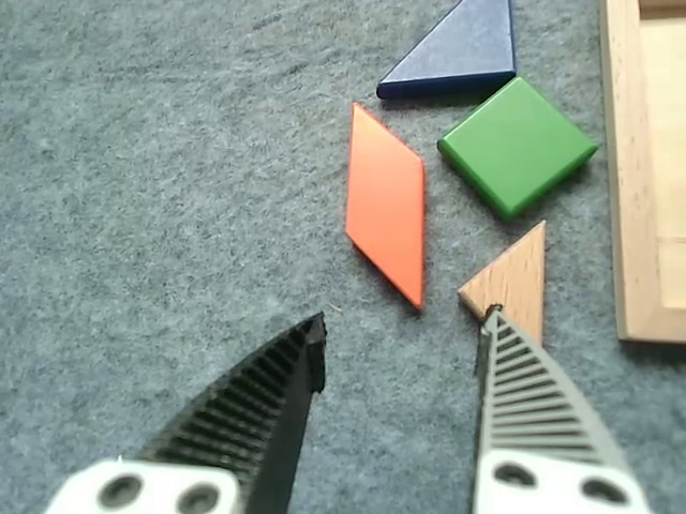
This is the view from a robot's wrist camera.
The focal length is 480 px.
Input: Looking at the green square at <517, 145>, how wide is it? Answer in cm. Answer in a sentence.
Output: To fit around the green square at <517, 145>, the fingers should spread 3.5 centimeters.
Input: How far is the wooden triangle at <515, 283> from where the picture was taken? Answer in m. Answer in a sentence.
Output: The estimated depth of the wooden triangle at <515, 283> from the camera is 0.146 meters.
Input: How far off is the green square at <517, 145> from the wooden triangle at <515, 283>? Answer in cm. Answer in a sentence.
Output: The wooden triangle at <515, 283> and the green square at <517, 145> are 4.5 centimeters apart.
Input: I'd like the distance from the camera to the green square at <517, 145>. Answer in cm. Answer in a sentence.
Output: Relative to the camera, the green square at <517, 145> sits at a depth of 15.4 centimeters.
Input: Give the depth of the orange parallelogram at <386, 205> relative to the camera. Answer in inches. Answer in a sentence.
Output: Looking through the camera, the orange parallelogram at <386, 205> is about 6.2 inches away.
